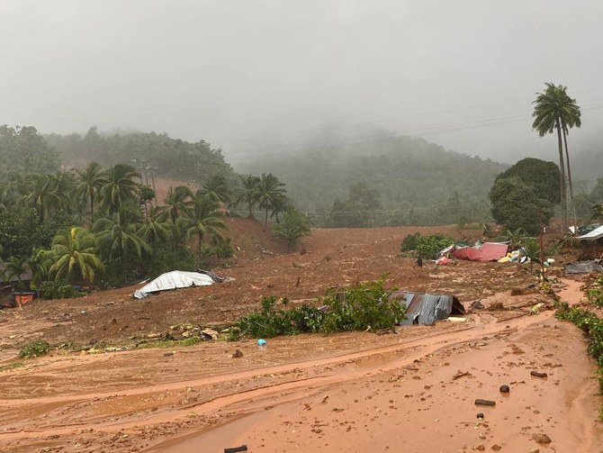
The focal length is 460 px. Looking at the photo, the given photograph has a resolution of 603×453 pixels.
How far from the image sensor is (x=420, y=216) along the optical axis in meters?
78.3

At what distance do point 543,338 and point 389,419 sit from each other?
6044 millimetres

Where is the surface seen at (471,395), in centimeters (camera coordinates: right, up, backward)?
(279, -278, -752)

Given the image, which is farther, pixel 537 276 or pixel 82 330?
pixel 537 276

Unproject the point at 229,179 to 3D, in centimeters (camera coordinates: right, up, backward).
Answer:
(-1140, 746, -7294)

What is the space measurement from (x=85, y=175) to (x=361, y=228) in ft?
129

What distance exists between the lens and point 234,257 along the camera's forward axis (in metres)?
45.0

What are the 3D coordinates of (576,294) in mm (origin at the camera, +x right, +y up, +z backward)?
(10431, -2561, -17359)

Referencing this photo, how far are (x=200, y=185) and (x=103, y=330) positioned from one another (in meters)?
62.1

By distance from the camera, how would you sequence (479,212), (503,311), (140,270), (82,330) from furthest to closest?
(479,212) > (140,270) > (82,330) > (503,311)

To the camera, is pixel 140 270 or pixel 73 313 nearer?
pixel 73 313

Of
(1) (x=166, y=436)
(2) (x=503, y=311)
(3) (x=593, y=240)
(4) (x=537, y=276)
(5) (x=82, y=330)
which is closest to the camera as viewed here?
(1) (x=166, y=436)

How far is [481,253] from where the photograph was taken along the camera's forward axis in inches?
1242

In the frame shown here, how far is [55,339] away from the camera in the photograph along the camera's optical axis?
17875 mm

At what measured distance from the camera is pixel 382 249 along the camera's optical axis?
42.4 metres

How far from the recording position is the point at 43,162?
247 feet

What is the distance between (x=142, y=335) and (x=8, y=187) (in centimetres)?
3835

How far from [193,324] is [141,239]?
65.3ft

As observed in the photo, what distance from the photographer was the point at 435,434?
623 centimetres

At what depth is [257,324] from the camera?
1488cm

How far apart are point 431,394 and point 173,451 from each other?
421 centimetres

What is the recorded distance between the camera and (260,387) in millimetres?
8961

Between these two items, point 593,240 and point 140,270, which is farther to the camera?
point 140,270
